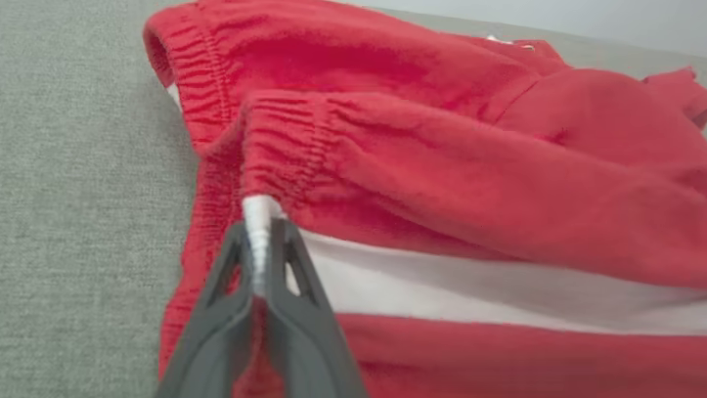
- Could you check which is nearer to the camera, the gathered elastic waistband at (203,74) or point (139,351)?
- Point (139,351)
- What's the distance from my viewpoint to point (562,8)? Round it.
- About 69 cm
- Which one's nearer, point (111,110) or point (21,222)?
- Point (21,222)
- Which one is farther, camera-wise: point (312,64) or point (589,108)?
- Point (589,108)
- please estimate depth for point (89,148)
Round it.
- About 18 cm
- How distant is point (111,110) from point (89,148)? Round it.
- About 3 cm
